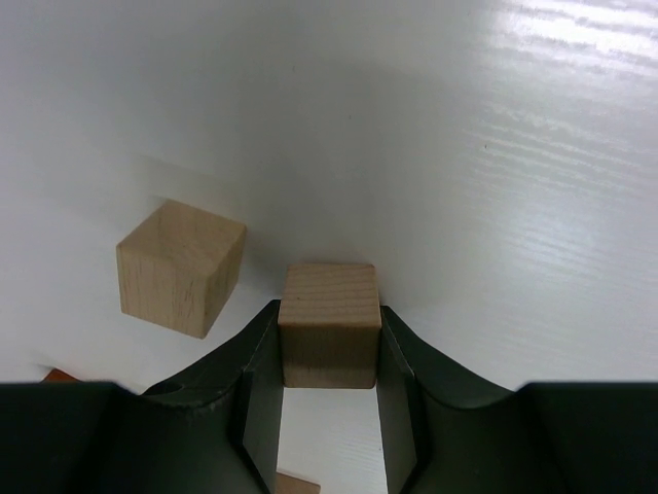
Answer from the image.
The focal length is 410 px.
Does the small tan block located at x=179, y=259 have a width larger than 0.06 metres?

no

